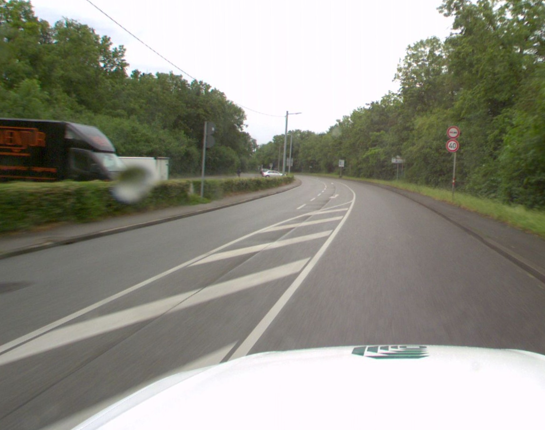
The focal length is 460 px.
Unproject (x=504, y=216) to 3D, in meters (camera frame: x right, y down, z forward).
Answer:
(6.73, 0.10, 12.21)

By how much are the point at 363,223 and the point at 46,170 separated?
11.7 metres

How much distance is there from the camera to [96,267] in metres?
8.53

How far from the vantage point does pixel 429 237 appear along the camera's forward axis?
33.9 ft

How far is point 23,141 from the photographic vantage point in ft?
61.3

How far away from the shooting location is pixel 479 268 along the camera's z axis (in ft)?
22.4

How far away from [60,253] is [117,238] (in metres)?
1.88

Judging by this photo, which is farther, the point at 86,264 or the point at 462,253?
the point at 86,264

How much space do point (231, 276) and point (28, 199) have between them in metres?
6.92

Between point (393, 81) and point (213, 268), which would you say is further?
point (393, 81)

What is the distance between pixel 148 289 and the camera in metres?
6.78

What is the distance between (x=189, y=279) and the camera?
728 cm

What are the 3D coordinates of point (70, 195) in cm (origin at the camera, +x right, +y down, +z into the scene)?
(-505, -58, 1375)

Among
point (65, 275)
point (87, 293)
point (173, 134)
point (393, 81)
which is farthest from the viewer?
point (173, 134)

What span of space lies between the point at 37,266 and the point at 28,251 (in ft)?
4.56

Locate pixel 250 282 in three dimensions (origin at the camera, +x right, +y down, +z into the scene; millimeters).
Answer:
(-218, 928, 6848)

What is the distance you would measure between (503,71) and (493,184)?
21.8 ft

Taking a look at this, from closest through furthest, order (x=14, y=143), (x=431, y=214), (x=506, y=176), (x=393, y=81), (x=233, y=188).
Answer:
(x=431, y=214)
(x=506, y=176)
(x=14, y=143)
(x=233, y=188)
(x=393, y=81)

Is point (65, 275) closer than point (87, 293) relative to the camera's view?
No

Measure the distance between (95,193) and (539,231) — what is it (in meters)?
11.9

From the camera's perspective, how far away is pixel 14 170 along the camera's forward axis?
19.0 m

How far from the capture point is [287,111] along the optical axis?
5760 cm

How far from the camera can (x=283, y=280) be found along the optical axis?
683 cm
